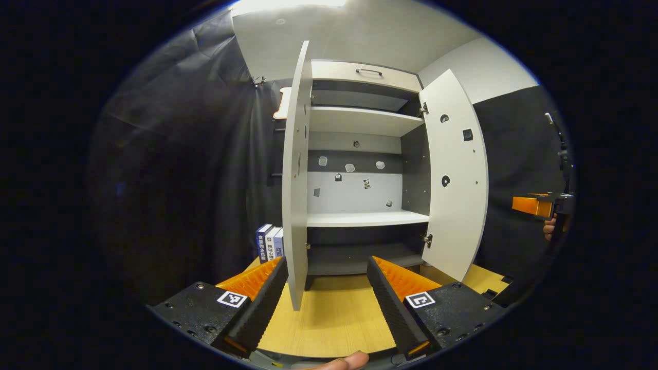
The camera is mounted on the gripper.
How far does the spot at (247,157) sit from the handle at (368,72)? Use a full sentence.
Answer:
A straight line from the handle at (368,72) to the spot at (247,157) would be 31.9 in long.
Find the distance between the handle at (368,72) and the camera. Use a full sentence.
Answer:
The camera sees the handle at (368,72) at a depth of 19.5 in.
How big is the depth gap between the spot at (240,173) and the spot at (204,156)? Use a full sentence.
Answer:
The spot at (240,173) is more remote from the camera than the spot at (204,156) by 12.2 in.
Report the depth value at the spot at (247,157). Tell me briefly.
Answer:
The spot at (247,157) sits 34.2 in from the camera.
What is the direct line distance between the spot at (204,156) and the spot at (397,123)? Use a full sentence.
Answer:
The direct distance between the spot at (204,156) and the spot at (397,123) works out to 31.6 in.
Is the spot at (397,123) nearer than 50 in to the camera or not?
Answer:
yes
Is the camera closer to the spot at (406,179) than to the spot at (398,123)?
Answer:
no
